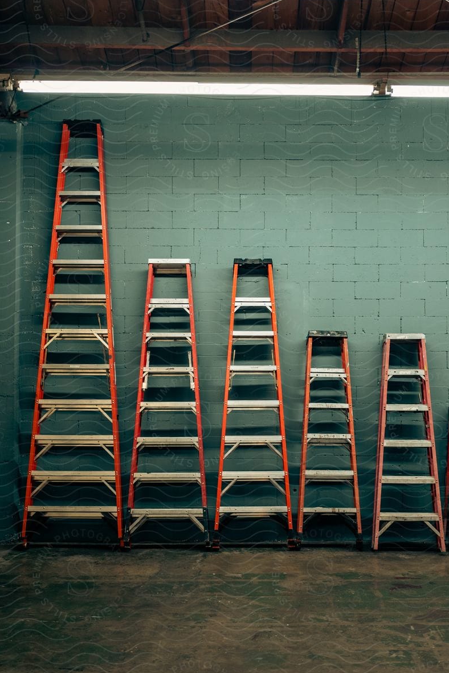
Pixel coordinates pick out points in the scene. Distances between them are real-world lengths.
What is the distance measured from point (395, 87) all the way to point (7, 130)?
2850 mm

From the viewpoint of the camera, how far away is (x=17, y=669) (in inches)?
115

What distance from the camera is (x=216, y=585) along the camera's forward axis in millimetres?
3861

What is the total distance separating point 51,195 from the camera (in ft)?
16.5

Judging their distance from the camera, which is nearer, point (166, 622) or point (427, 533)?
point (166, 622)

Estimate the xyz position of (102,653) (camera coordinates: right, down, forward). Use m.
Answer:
(-0.57, 1.50, 3.02)

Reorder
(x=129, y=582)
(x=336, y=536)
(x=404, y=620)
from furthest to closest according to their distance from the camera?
(x=336, y=536) > (x=129, y=582) > (x=404, y=620)

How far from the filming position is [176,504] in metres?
4.75

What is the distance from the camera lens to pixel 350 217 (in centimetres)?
493

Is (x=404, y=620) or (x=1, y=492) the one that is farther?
(x=1, y=492)

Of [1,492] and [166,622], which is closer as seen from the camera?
[166,622]

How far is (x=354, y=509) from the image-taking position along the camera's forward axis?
4473 mm

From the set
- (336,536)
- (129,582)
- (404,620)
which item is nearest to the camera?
(404,620)

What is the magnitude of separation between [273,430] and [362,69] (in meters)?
2.80

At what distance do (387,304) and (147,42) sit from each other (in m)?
2.60

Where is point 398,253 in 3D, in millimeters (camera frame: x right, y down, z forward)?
(1340, -641, 4916)

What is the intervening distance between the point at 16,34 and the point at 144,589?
3902 mm

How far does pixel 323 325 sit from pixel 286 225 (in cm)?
82

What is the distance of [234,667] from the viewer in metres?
2.88

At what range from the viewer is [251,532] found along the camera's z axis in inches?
184

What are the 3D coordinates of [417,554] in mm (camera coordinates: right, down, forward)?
(1365, 1543, 4444)

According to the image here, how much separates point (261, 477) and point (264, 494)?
36 cm

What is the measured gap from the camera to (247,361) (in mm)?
4896
